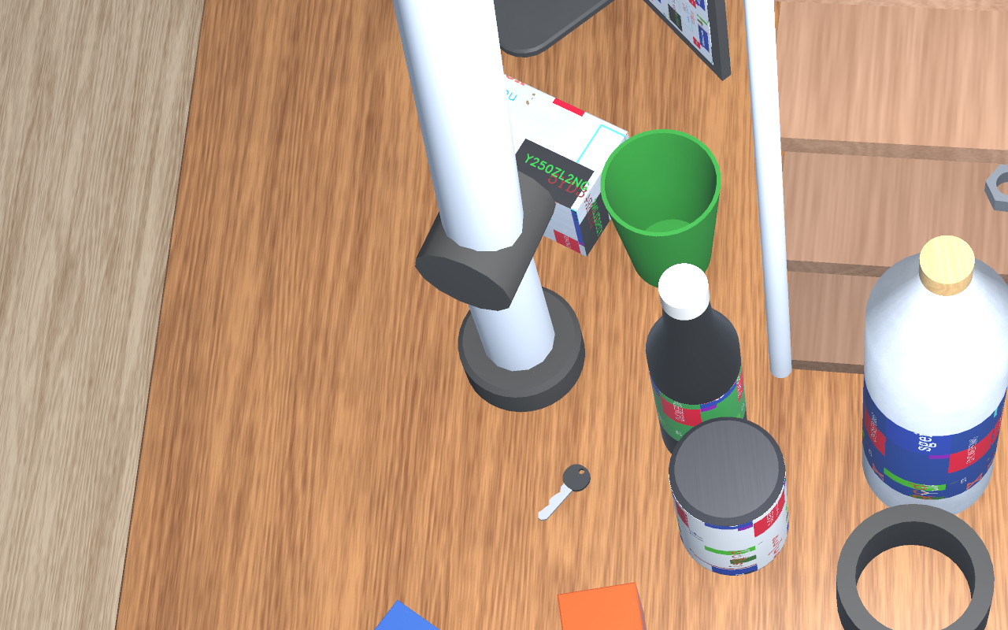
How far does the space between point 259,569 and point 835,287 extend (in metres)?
0.447

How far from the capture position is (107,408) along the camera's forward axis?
252.9cm

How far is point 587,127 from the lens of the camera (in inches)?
62.05

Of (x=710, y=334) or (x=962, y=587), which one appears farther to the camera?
(x=962, y=587)

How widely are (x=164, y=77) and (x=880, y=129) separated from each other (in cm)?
159.0

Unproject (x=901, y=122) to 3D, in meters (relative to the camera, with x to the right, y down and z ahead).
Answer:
(0.222, -0.108, 1.252)

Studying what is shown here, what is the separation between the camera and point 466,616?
1517 mm

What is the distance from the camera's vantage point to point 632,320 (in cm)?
159.1

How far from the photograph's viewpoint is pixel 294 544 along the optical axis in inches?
61.23

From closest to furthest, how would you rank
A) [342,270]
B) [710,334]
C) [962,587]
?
1. [710,334]
2. [962,587]
3. [342,270]

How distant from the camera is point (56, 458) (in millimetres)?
2512

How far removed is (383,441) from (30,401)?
42.10 inches

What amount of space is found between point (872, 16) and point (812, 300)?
0.321 m

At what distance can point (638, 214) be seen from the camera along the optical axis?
1593 millimetres

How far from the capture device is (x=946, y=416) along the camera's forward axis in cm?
133.2

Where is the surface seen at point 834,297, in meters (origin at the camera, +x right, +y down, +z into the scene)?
(0.230, -0.012, 1.559)

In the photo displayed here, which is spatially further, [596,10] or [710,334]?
[596,10]
